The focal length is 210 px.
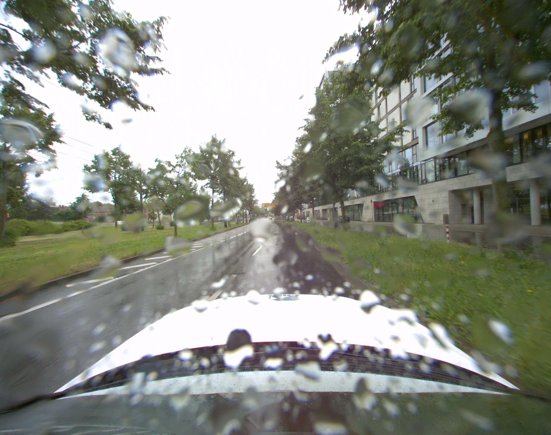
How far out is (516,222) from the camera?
688 inches

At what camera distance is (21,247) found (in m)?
14.4

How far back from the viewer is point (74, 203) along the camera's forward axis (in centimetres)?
3260

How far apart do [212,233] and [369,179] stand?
13.8m

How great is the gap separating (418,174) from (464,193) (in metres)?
5.64

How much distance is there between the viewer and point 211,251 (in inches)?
389

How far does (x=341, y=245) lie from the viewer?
868cm

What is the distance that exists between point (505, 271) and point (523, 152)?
60.0ft

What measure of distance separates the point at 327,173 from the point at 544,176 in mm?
15029

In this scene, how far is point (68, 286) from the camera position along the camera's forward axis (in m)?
5.16

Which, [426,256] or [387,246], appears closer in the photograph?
[426,256]

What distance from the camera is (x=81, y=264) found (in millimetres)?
6832

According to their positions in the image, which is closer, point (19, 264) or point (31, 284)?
point (31, 284)

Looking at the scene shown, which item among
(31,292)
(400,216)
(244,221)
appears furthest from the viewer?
(244,221)

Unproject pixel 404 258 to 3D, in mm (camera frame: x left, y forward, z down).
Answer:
(-3460, 5682, 1156)

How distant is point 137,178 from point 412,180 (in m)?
34.6

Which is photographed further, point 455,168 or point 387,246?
point 455,168

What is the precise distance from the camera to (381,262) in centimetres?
490

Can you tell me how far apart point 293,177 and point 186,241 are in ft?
49.0

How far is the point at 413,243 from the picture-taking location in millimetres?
6711

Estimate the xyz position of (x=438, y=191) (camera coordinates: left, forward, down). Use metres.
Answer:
(-17.24, 22.42, -2.63)

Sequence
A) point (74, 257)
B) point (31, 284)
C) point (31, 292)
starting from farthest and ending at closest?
point (74, 257)
point (31, 284)
point (31, 292)

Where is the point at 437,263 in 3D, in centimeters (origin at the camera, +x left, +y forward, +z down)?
(-384, 500, 112)
